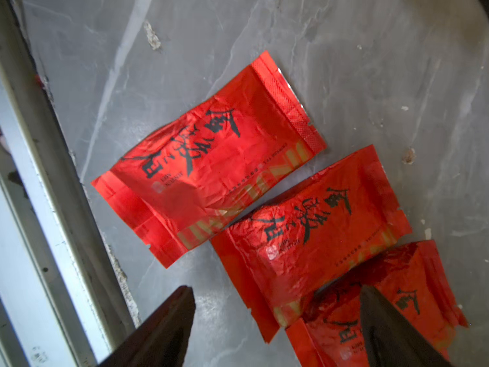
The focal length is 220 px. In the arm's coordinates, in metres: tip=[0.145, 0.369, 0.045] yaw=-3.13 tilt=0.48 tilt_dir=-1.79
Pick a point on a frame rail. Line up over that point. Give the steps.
Frame rail: at (22, 179)
Going straight down, the gripper lands at: (271, 281)
Gap right in the picture ≈ -0.131 m
Gap up in the picture ≈ 0.048 m
Picture right, in the arm's axes = (cos(yaw), sin(yaw)) = (cos(-3.13), sin(-3.13)) = (-1.000, -0.012)
Picture up, in the arm's axes = (-sin(yaw), cos(yaw)) = (0.012, -1.000)
Move = gap right × picture right + gap up × picture up = -0.131 × (-1.000, -0.012) + 0.048 × (0.012, -1.000) = (0.132, -0.046) m
Goal = tip + move = (0.145, 0.369) + (0.132, -0.046) = (0.277, 0.323) m
Length of the move = √(0.132² + (-0.046)²) = 0.140 m
Lined up before the move (within 0.02 m)? 0.140 ≥ 0.02, so no
